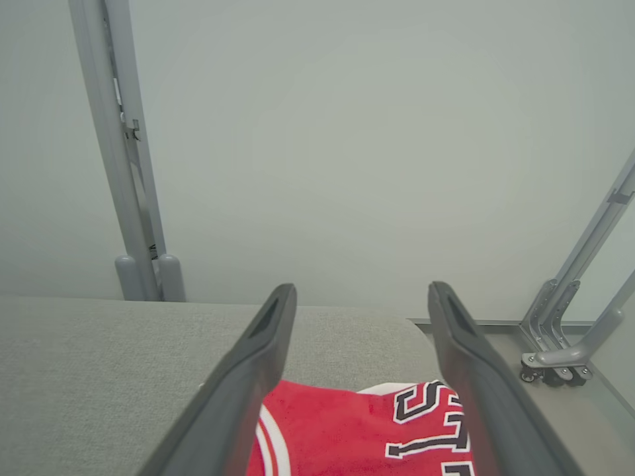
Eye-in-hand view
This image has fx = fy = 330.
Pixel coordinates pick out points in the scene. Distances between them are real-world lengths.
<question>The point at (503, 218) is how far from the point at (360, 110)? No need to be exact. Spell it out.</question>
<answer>fifteen inches</answer>
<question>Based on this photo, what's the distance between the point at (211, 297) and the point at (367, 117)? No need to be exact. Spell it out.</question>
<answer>twenty inches</answer>
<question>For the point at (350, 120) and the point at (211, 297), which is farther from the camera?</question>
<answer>the point at (211, 297)</answer>
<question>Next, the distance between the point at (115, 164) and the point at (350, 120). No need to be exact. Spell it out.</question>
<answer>seventeen inches</answer>
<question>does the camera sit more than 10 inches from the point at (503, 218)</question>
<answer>yes</answer>
